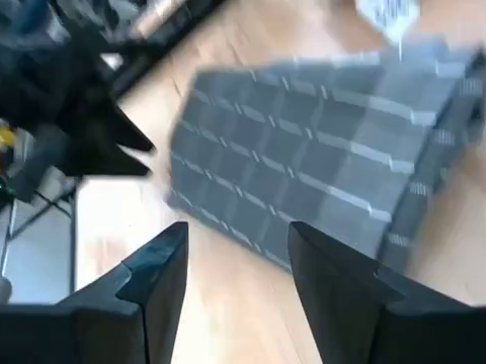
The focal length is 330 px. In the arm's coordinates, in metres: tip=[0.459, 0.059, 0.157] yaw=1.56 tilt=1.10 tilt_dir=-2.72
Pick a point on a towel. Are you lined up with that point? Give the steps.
Towel: at (323, 163)
Going straight down, the gripper lands at: (375, 313)
Offset right in the picture ≈ 0.003 m
Offset up in the picture ≈ 0.088 m
Picture right, in the arm's axes = (cos(yaw), sin(yaw)) = (cos(1.56), sin(1.56)) = (0.011, 1.000)
Picture up, in the arm's axes = (-sin(yaw), cos(yaw)) = (-1.000, 0.011)
Move = offset right × picture right + offset up × picture up = 0.003 × (0.011, 1.000) + 0.088 × (-1.000, 0.011) = (-0.088, 0.004) m
Target = tip + move = (0.459, 0.059) + (-0.088, 0.004) = (0.371, 0.063) m
Distance to move = √((-0.088)² + 0.004²) = 0.088 m
Lined up (within 0.02 m)? 0.088 ≥ 0.02, so no
